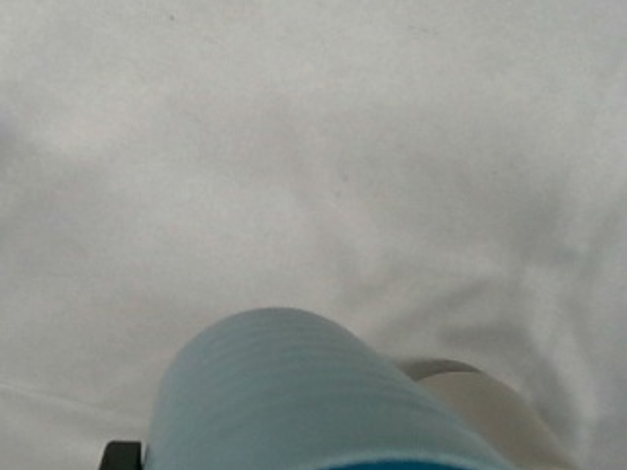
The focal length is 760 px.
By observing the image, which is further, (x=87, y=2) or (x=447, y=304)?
(x=447, y=304)

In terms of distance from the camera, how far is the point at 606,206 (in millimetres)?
382

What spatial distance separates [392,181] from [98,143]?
13.3cm

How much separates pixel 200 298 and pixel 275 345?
0.190 m

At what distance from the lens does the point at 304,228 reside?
35.0cm

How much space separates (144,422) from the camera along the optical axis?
1.188 feet

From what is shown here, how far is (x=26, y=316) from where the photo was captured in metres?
0.331

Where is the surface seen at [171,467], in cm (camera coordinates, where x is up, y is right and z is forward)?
(-4.0, -2.5, 13.0)

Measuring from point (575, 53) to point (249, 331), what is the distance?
0.793ft

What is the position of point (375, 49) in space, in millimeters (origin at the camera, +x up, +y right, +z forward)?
(79, 25, 332)

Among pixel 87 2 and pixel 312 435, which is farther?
pixel 87 2

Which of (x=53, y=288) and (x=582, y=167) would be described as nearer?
(x=53, y=288)

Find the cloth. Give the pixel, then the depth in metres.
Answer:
[149, 40], 0.307 metres

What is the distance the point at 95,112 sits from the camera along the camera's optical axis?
1.020 ft

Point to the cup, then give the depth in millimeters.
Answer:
(345, 449), 112 millimeters

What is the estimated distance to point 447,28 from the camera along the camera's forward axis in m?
0.336

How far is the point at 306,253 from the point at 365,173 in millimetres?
45

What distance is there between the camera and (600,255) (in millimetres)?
390

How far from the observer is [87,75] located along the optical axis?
30.5 centimetres
